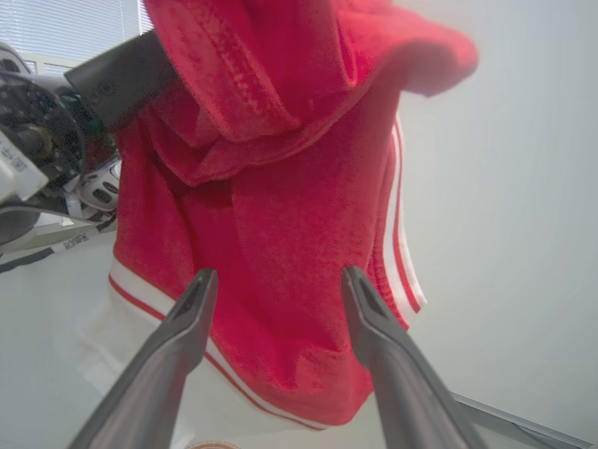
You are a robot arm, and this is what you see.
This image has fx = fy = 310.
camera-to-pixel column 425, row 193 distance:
671 millimetres
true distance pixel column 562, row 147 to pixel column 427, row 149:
216 millimetres
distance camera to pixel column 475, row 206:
634 millimetres
